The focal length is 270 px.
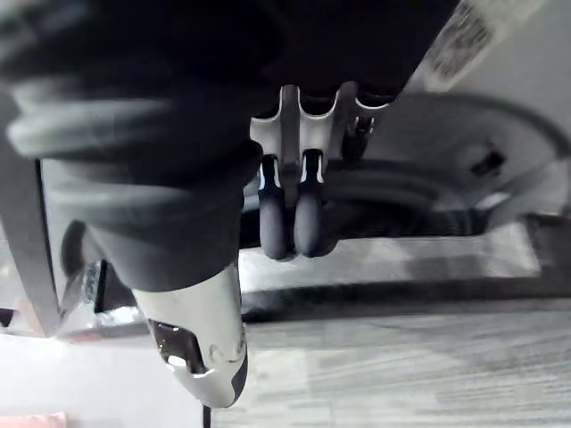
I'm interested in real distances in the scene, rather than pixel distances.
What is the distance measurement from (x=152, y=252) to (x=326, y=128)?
8.0cm

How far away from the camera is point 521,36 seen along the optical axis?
0.442 ft

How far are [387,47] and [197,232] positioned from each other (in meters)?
0.064

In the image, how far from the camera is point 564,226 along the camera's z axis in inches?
5.51

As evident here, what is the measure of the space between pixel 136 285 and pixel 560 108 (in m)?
0.239

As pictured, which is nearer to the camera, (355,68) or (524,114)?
(355,68)

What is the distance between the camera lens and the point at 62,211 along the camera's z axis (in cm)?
6.6

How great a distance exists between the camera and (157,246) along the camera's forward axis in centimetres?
6.0

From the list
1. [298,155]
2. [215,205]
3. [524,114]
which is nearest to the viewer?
[215,205]

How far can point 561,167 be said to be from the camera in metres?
0.168

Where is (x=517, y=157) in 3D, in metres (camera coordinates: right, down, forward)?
(0.161, -0.045, 0.179)

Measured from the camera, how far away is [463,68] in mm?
147

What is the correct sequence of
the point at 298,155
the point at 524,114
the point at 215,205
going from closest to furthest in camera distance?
the point at 215,205 → the point at 298,155 → the point at 524,114

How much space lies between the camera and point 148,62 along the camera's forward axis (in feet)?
0.128

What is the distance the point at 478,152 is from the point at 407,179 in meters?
0.048

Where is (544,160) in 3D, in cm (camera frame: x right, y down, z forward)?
(17.8, -4.3, 17.7)

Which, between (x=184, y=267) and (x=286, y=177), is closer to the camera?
(x=184, y=267)

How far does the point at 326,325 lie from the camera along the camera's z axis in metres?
0.158

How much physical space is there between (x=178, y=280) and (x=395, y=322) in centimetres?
14.2

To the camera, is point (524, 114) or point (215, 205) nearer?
point (215, 205)

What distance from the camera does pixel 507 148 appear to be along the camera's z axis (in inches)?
6.94

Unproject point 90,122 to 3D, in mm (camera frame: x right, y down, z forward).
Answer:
(-31, -17, 44)

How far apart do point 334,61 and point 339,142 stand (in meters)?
0.055
